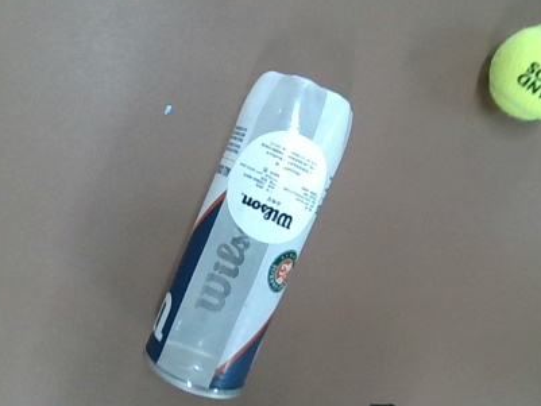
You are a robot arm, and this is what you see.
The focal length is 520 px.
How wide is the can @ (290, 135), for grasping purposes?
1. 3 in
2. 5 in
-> 1. 3 in
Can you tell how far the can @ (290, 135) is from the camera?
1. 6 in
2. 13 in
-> 2. 13 in
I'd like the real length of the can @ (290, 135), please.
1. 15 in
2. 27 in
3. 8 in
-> 3. 8 in
